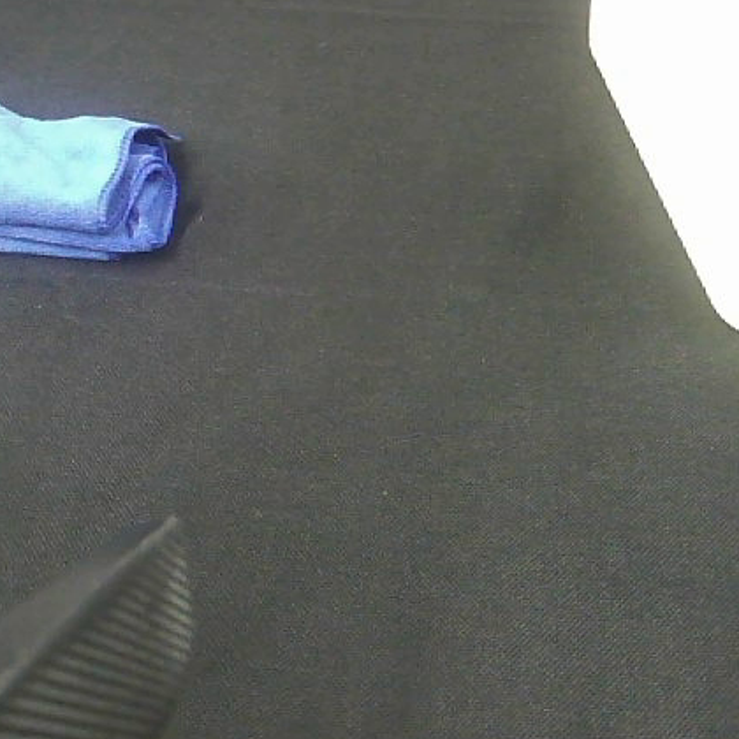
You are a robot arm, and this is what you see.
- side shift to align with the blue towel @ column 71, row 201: left by 0.204 m
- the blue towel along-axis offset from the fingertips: 0.350 m
